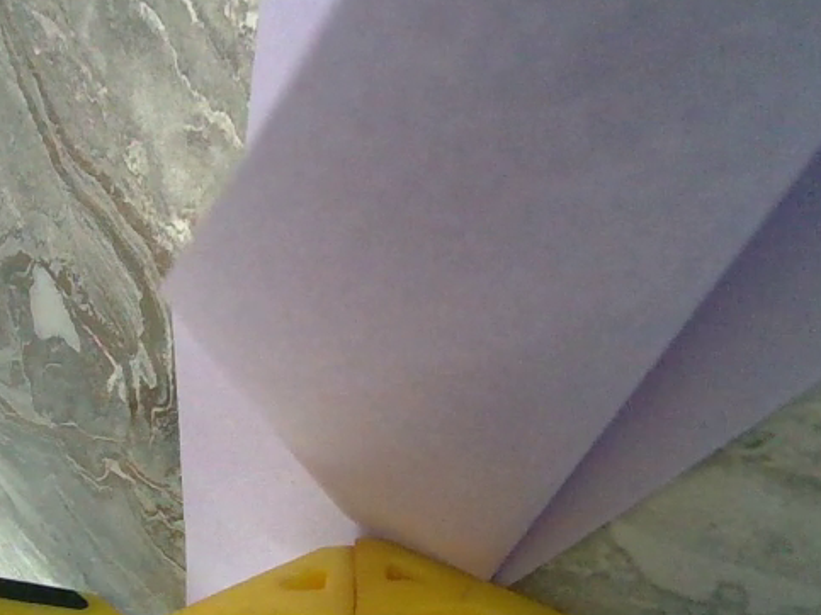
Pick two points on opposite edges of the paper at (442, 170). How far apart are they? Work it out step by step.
Real span ≈ 5.1 cm
Opposite edges: (298, 61), (670, 342)
Span in the image = √((670 - 298)² + (342 - 61)²) = 466 px
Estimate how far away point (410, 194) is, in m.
0.07
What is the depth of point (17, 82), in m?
0.13
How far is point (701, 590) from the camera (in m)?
0.06
